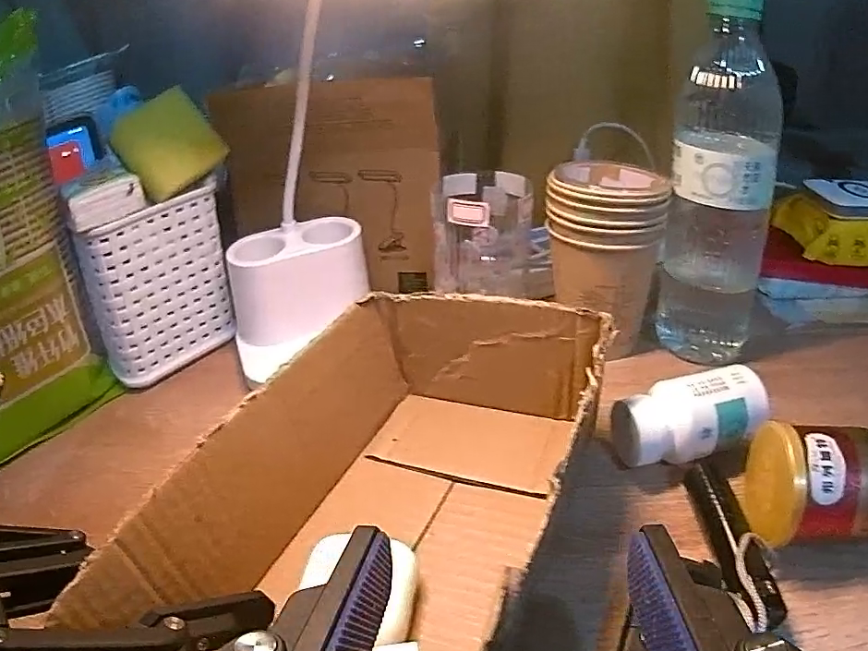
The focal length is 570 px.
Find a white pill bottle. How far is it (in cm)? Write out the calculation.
Pixel: (689, 417)
Edges: (680, 377), (698, 460)
Size in the image = sqrt((698 - 680)^2 + (460 - 377)^2) = 85 px
Physical size ≈ 4.1 cm
Depth = focal length * physical size / size in the image = 570 * 4.1 / 85 = 27.5 cm
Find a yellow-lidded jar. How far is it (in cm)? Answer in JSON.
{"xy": [832, 482], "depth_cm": 20.3}
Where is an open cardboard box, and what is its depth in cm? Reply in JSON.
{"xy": [296, 450], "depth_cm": 24.1}
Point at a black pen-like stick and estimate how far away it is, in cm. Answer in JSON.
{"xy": [735, 537], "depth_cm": 21.9}
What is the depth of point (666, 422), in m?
0.26
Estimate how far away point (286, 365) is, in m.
0.23
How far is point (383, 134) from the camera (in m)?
0.33
